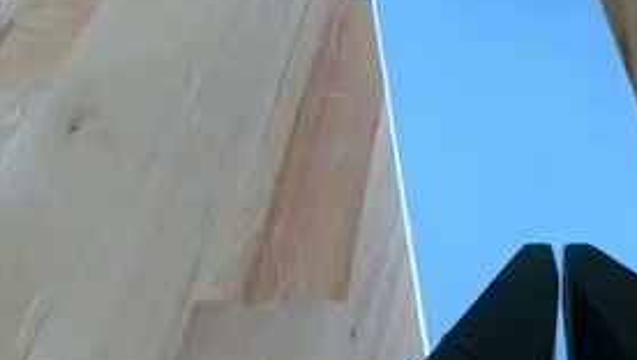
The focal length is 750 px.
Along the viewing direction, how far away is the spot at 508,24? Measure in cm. 15.4 cm
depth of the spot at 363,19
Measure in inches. 11.7 in
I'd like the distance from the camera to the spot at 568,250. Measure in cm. 9.8 cm
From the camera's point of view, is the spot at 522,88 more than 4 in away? Yes
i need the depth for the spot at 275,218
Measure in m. 0.239 m
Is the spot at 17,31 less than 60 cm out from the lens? Yes
